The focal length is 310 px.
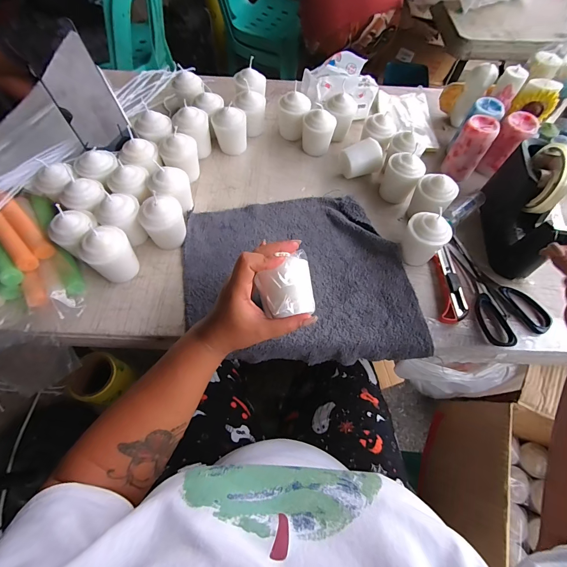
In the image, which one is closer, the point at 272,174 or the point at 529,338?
the point at 529,338

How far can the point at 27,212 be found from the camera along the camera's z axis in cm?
45.3

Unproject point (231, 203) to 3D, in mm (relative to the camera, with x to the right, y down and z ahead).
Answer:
(-87, -132, 507)

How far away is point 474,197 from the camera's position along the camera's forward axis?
1.625 ft

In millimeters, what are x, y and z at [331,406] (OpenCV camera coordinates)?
(78, 200, 498)

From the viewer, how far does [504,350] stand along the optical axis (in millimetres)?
408

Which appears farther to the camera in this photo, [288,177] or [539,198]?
[288,177]

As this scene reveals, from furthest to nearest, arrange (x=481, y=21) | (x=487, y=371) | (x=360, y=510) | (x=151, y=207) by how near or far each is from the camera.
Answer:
(x=481, y=21), (x=487, y=371), (x=151, y=207), (x=360, y=510)

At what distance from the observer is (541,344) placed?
40.6 cm

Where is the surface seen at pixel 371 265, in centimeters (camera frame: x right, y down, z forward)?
(12.9, -2.7, 45.1)

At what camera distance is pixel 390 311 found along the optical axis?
41.7cm

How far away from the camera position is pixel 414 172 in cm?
46.9

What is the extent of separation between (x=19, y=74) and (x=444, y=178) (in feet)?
4.937

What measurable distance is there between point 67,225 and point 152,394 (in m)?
0.243

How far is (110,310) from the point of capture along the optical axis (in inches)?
16.13

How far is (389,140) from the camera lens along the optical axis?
20.44 inches

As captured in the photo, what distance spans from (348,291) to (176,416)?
264 millimetres

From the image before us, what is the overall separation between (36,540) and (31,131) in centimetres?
56.5

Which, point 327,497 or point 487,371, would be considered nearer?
point 327,497

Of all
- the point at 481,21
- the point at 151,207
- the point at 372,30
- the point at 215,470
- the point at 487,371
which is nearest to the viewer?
the point at 215,470

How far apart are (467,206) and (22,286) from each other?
0.649 metres

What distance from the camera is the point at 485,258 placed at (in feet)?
1.560

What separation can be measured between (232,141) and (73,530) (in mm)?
538
